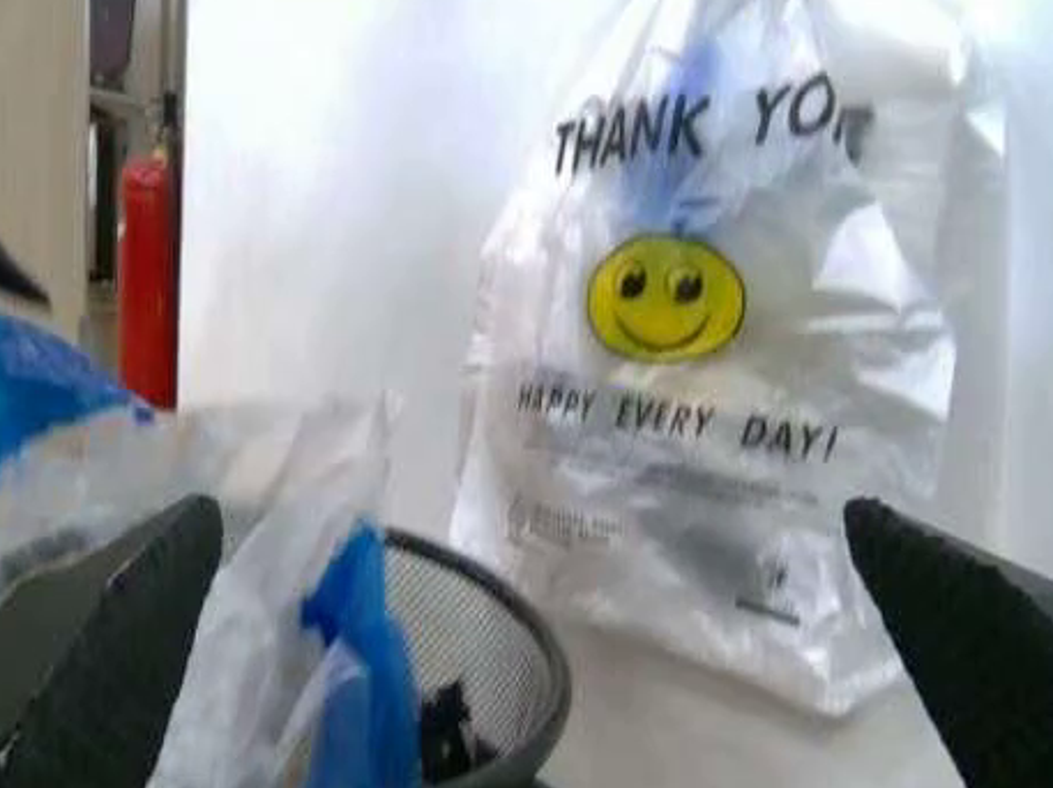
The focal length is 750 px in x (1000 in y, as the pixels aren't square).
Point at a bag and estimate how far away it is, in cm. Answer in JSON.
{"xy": [713, 355], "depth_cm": 44.7}
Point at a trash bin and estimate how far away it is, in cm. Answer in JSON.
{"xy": [475, 637], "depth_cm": 38.7}
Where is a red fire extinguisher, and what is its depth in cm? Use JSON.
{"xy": [148, 210], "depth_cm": 107.6}
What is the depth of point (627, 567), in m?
0.482
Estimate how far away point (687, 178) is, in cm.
45.8
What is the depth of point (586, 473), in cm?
50.2
